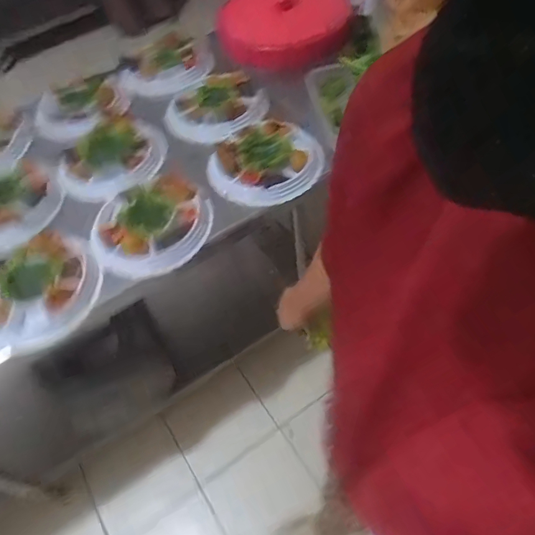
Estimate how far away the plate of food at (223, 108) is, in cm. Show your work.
Opposite edges: (174, 136), (261, 88)
Real span ~ 23.3 cm
Span in pixels = sqrt((261 - 174)**2 + (136 - 88)**2) = 99 px
Focal length ~ 430 px
Depth = focal length * real span / span in pixels = 430 * 23.3 / 99 = 101.2 cm
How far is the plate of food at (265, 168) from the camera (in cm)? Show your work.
Opposite edges: (207, 164), (325, 164)
Real span ~ 24.4 cm
Span in pixels = 325 - 207 = 118 px
Depth = focal length * real span / span in pixels = 430 * 24.4 / 118 = 88.9 cm
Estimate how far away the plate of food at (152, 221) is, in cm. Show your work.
Opposite edges: (95, 256), (211, 201)
Real span ~ 24.6 cm
Span in pixels = sqrt((211 - 95)**2 + (256 - 201)**2) = 128 px
Depth = focal length * real span / span in pixels = 430 * 24.6 / 128 = 82.6 cm
